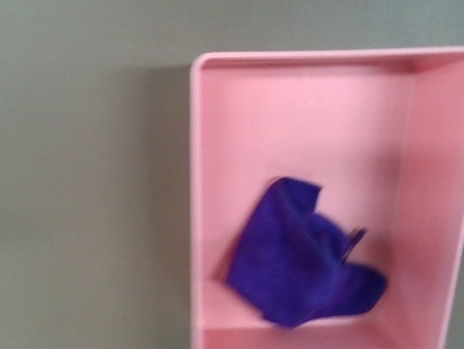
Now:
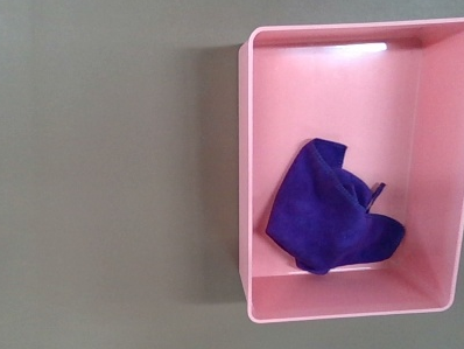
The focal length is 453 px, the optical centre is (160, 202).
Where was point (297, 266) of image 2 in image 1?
[262, 319]
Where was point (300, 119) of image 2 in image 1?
[267, 153]
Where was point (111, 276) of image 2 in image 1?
[49, 323]
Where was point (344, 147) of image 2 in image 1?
[318, 188]
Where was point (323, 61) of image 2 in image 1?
[296, 86]
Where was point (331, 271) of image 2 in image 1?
[300, 326]
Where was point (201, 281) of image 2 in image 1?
[151, 332]
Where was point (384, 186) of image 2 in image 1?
[365, 231]
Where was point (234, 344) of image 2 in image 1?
out of view
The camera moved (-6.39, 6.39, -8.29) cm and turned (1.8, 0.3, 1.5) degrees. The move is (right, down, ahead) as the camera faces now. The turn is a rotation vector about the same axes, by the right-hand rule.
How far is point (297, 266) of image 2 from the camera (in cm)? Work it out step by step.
Match in image 1: (262, 319)
Lens distortion: small
With the camera's turn undone = (262, 319) rotated by (-1.8, -0.3, -1.5) degrees = (264, 331)
Shift in y = 331 - 266 = 65 px
Pixels from centre = 331 - 202 = 129 px
Depth = (focal length * move down - pixels from centre * move ahead) / shift = (453 * 6.39 - 129 * (-8.29)) / 65 = (2894.67 - (-1069.41)) / 65 = 3964.08 / 65 = 61.0 cm
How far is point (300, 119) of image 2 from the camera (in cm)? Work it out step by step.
Match in image 1: (267, 153)
Lens distortion: small
With the camera's turn undone = (267, 153) rotated by (-1.8, -0.3, -1.5) degrees = (263, 165)
Shift in y = 165 - 119 = 46 px
Pixels from centre = 165 - 202 = -37 px
Depth = (focal length * move down - pixels from centre * move ahead) / shift = (453 * 6.39 - (-37) * (-8.29)) / 46 = (2894.67 - 306.73) / 46 = 2587.94 / 46 = 56.3 cm
